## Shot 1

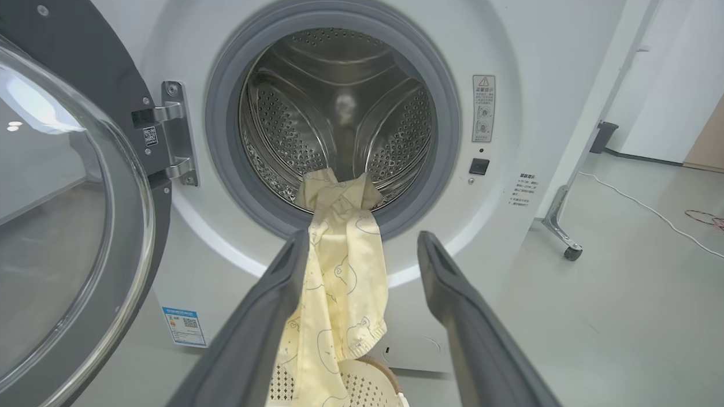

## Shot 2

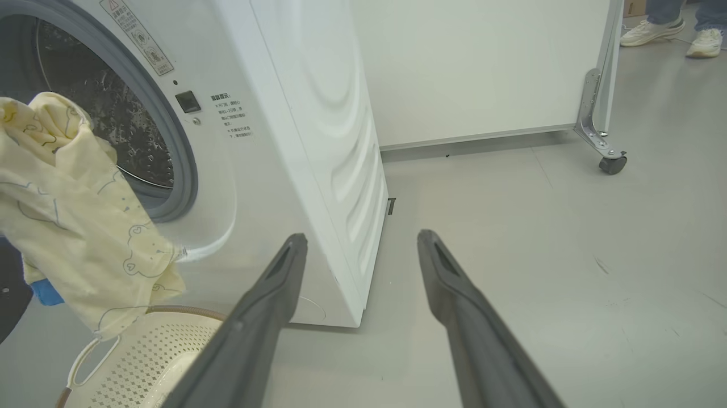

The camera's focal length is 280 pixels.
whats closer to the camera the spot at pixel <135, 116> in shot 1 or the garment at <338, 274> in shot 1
The spot at pixel <135, 116> in shot 1
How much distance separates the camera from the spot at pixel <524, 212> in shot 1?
40.5 centimetres
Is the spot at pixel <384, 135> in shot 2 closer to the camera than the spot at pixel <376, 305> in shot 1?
No
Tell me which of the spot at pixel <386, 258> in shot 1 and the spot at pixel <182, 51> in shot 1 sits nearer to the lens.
The spot at pixel <182, 51> in shot 1
